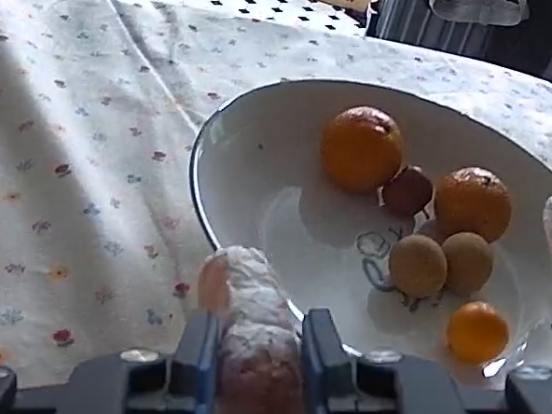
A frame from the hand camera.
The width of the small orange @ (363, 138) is four centimetres.
